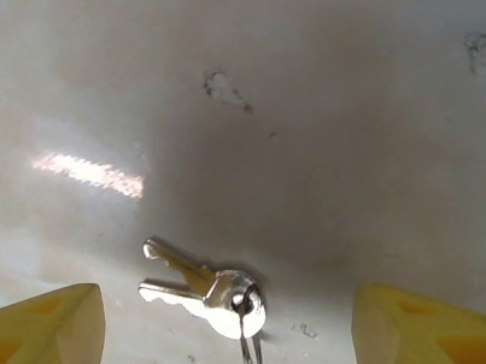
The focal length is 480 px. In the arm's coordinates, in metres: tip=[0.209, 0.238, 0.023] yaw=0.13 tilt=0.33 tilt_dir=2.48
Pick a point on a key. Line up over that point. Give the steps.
Key: pixel (202, 294)
Spot straight below the gripper: (244, 268)
Error right in the picture ≈ -0.010 m
Error up in the picture ≈ -0.008 m
Picture right, in the arm's axes = (cos(yaw), sin(yaw)) = (cos(0.13), sin(0.13)) = (0.992, 0.130)
Picture up, in the arm's axes = (-sin(yaw), cos(yaw)) = (-0.130, 0.992)
Move = error right × picture right + error up × picture up = -0.010 × (0.992, 0.130) + (-0.008) × (-0.130, 0.992) = (-0.009, -0.009) m
Target = tip + move = (0.209, 0.238) + (-0.009, -0.009) = (0.200, 0.229) m
Length of the move = √((-0.009)² + (-0.009)²) = 0.013 m
Lined up before the move (within 0.02 m)? 0.013 < 0.02, so yes
